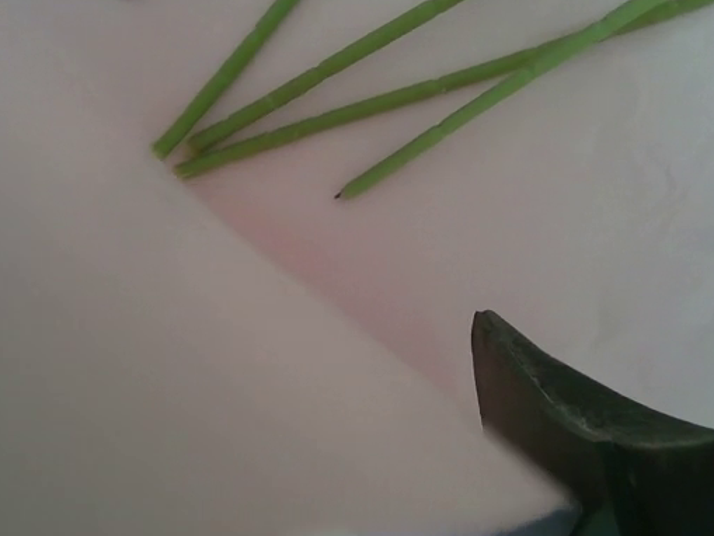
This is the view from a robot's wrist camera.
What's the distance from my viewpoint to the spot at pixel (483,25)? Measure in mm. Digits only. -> 159
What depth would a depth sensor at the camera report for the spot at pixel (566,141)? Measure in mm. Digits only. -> 163
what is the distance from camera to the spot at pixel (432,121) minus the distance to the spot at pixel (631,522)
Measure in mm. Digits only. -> 114
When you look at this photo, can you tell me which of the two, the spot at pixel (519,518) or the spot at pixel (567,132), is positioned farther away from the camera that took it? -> spot at pixel (567,132)
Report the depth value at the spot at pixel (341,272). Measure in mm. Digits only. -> 188
